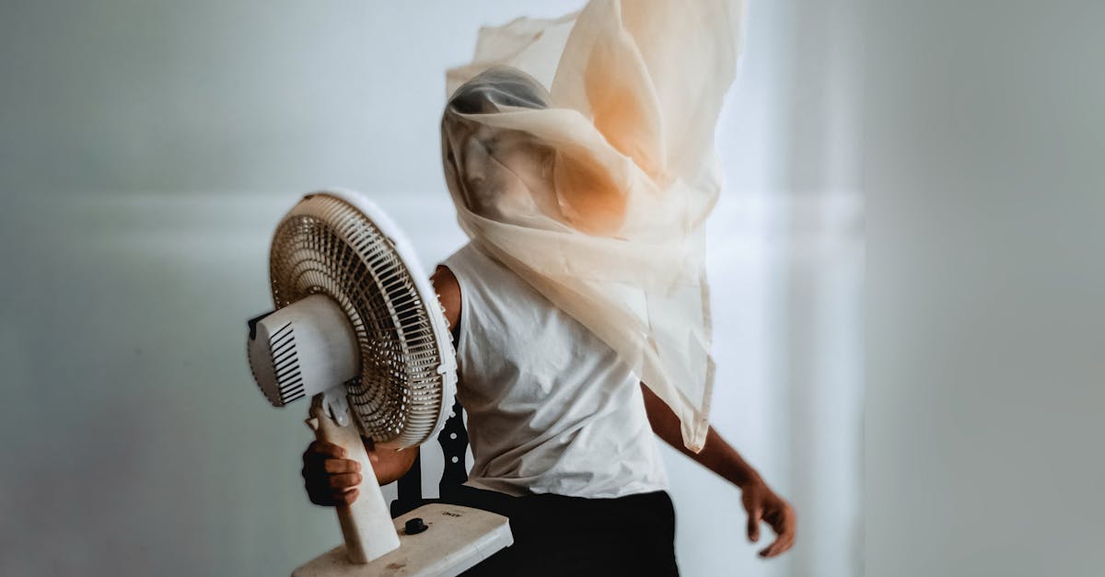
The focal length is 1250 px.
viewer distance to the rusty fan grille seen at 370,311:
1.80 m
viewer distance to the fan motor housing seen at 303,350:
1.79 m
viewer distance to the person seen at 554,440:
2.16 m
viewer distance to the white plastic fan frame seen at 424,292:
1.77 m
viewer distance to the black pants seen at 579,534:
2.09 m
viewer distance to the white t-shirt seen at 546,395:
2.14 m
